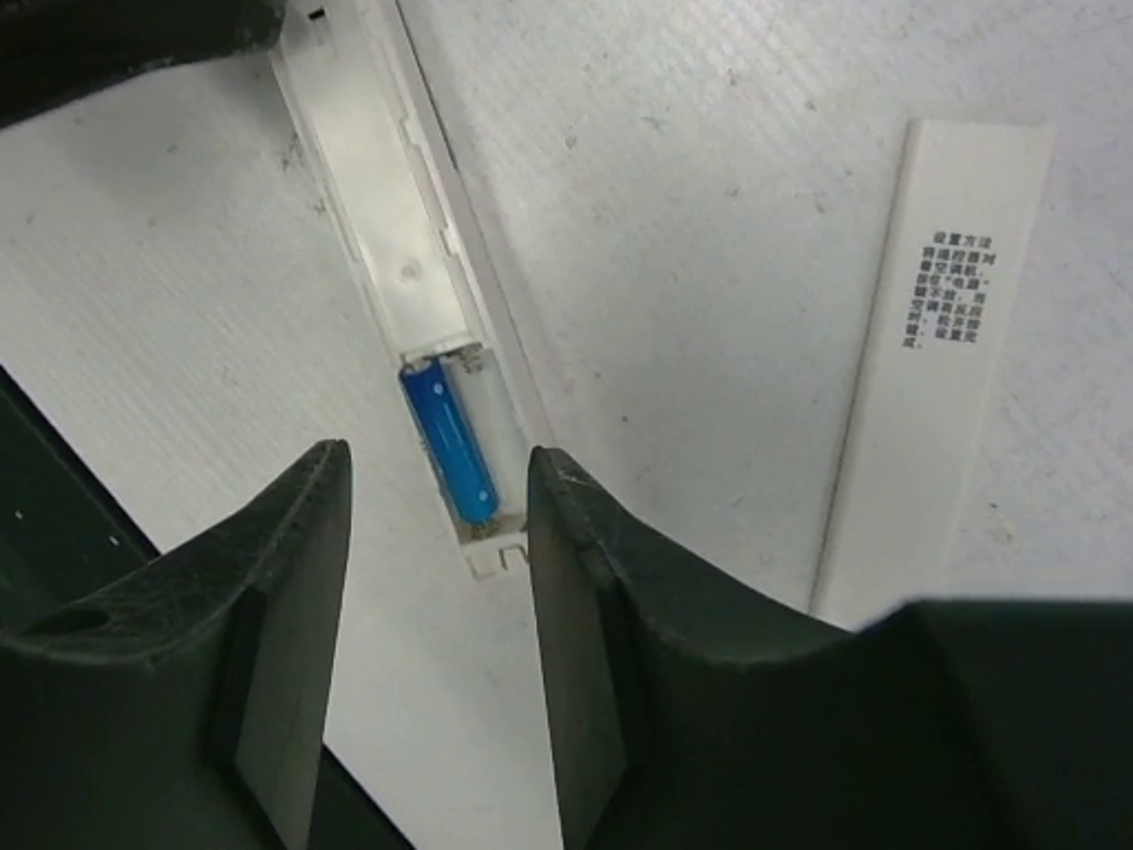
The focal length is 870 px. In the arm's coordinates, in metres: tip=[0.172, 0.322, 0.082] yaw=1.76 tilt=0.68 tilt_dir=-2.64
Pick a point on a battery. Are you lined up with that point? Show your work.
Battery: pixel (458, 447)
Where the gripper would land if lowered vertically: (508, 366)
Gap right in the image ~ -0.011 m
Gap up in the image ~ -0.018 m
Image right, in the arm's axes = (cos(yaw), sin(yaw)) = (cos(1.76), sin(1.76)) = (-0.188, 0.982)
Image up, in the arm's axes = (-sin(yaw), cos(yaw)) = (-0.982, -0.188)
Move = gap right * image right + gap up * image up = -0.011 * (-0.188, 0.982) + (-0.018) * (-0.982, -0.188) = (0.020, -0.007) m
Target = tip + move = (0.172, 0.322) + (0.020, -0.007) = (0.192, 0.315) m
Length of the move = sqrt(0.020**2 + (-0.007)**2) = 0.021 m
Lined up (within 0.02 m)? 0.021 >= 0.02, so no
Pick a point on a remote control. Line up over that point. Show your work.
Remote control: pixel (389, 202)
Where the gripper would land if lowered vertically: (508, 366)
Gap right in the image ~ -0.029 m
Gap up in the image ~ 0.040 m
Image right, in the arm's axes = (cos(yaw), sin(yaw)) = (cos(1.76), sin(1.76)) = (-0.188, 0.982)
Image up, in the arm's axes = (-sin(yaw), cos(yaw)) = (-0.982, -0.188)
Move = gap right * image right + gap up * image up = -0.029 * (-0.188, 0.982) + 0.040 * (-0.982, -0.188) = (-0.034, -0.036) m
Target = tip + move = (0.172, 0.322) + (-0.034, -0.036) = (0.138, 0.286) m
Length of the move = sqrt((-0.034)**2 + (-0.036)**2) = 0.050 m
Lined up already (within 0.02 m)? 0.050 >= 0.02, so no
